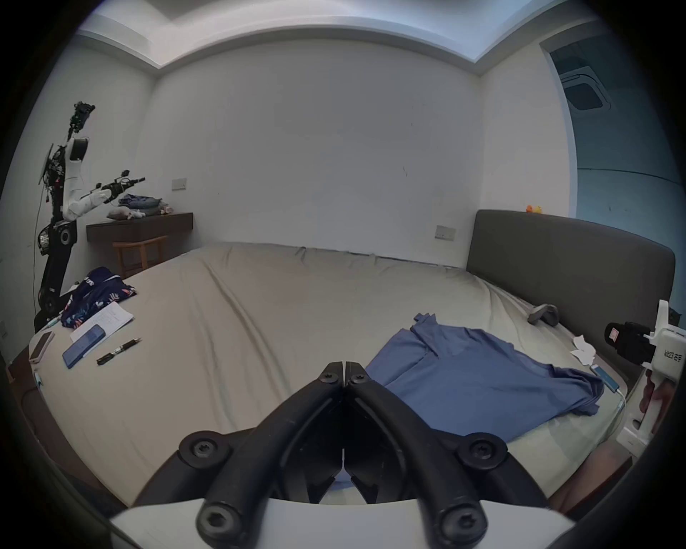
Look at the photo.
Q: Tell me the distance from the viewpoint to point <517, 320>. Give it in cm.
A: Around 63 cm.
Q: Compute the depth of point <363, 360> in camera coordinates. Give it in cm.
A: Around 41 cm.
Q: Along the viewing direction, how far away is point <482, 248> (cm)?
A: Around 126 cm.
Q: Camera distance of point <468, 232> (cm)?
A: Around 142 cm.
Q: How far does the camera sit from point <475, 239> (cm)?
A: Around 135 cm.
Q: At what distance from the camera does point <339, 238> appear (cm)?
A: Around 142 cm.
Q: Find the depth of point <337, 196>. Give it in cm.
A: Around 133 cm.
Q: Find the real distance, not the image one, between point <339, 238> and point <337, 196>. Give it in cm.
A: Around 29 cm.
